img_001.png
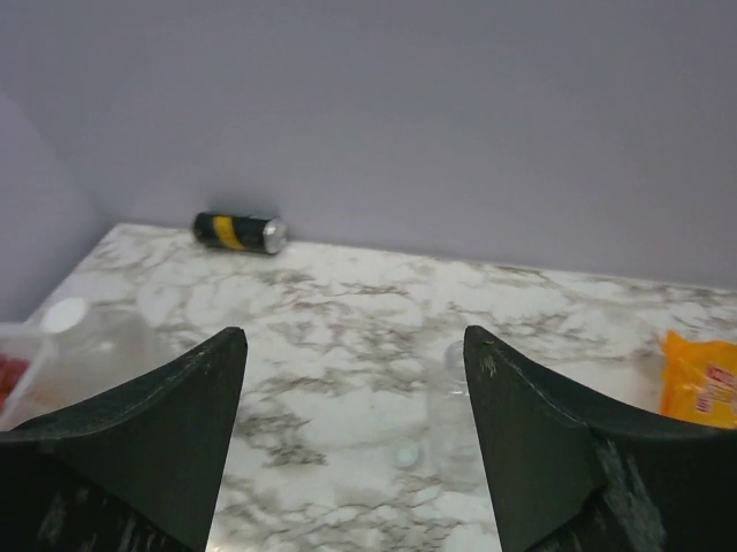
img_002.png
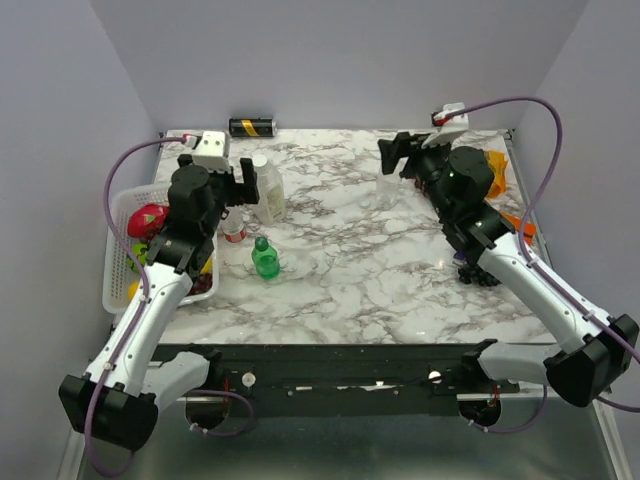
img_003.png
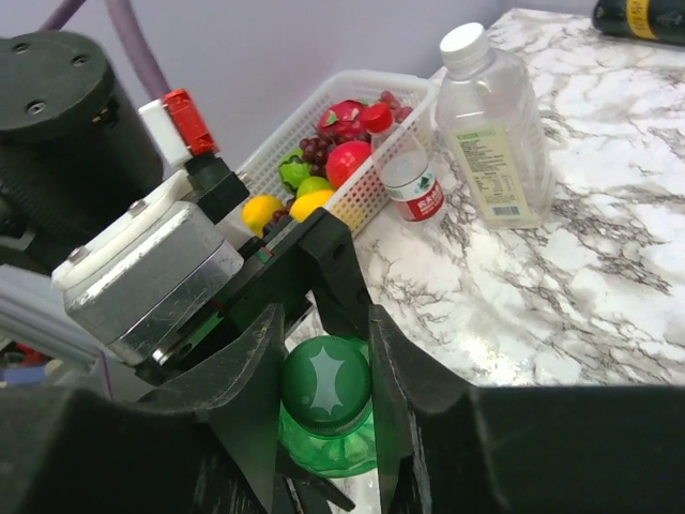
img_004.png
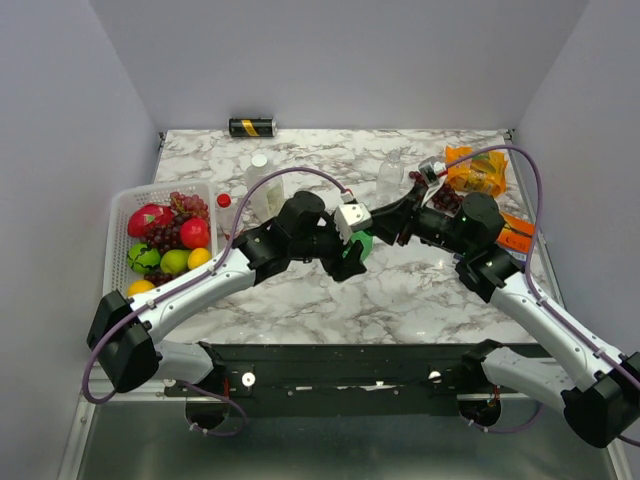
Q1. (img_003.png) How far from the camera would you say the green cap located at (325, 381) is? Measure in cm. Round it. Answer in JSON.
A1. {"answer_cm": 12}

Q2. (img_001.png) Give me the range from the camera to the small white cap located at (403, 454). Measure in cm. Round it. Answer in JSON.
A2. {"answer_cm": 49}

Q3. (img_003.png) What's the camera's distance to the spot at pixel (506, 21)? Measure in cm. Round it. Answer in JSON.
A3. {"answer_cm": 76}

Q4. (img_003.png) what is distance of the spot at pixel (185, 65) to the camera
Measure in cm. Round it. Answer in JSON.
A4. {"answer_cm": 64}

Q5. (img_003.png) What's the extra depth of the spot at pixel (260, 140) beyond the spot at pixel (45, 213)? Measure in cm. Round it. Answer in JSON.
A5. {"answer_cm": 58}

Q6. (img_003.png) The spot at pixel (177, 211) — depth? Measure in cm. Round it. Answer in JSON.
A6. {"answer_cm": 11}

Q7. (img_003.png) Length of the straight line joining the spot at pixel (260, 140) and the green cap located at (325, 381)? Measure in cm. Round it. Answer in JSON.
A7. {"answer_cm": 69}

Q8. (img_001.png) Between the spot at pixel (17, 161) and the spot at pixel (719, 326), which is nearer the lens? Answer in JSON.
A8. {"answer": "spot at pixel (719, 326)"}

